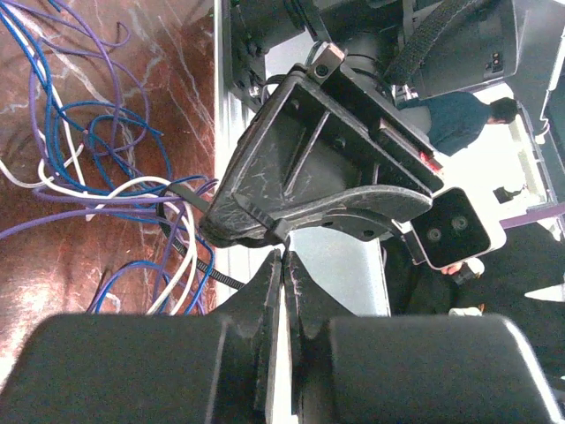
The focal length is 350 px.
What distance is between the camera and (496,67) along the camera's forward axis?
0.21m

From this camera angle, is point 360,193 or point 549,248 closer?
point 360,193

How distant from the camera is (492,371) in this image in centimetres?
3.1

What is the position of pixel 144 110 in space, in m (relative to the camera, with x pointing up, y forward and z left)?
(0.071, 0.238, 0.096)

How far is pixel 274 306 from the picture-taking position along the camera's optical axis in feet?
0.29

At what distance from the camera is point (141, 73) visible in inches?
9.56

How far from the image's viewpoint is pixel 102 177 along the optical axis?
0.20 meters

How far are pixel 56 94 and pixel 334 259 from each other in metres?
0.39

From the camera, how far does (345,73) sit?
16.4 cm

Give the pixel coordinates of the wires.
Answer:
(106, 177)

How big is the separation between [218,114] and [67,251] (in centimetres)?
19.1

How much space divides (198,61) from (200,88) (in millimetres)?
27

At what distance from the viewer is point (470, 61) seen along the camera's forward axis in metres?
0.21

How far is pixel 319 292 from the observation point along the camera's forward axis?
95 mm

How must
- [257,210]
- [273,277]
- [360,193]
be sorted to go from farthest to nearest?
[360,193] > [257,210] > [273,277]

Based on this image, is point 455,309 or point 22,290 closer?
point 22,290

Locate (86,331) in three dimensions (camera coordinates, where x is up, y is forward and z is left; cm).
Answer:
(-1.2, 3.3, 1.9)

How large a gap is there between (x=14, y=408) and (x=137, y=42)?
0.27 metres
